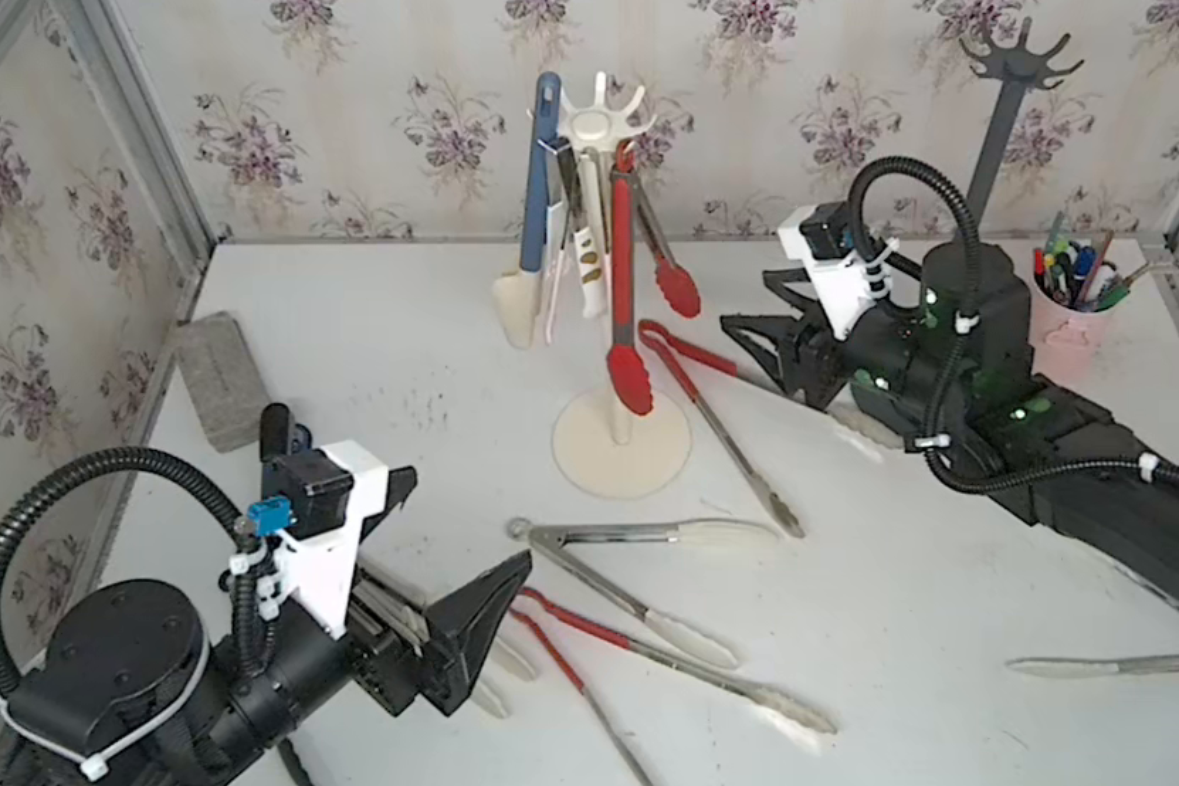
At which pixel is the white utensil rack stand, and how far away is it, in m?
(641, 454), 1.043 m
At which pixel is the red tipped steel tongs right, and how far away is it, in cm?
(630, 207), 76.4 cm
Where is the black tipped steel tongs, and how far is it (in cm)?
(291, 755), 82.6 cm
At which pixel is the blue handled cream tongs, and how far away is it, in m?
(515, 295), 0.867 m
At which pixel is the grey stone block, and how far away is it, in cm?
(229, 393), 105.1 cm
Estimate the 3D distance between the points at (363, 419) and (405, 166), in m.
0.30
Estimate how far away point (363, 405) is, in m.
1.08
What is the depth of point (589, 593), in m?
0.94
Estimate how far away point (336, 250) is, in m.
1.24
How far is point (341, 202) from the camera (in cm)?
122.8
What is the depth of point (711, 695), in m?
0.89
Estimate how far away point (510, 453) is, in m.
1.04
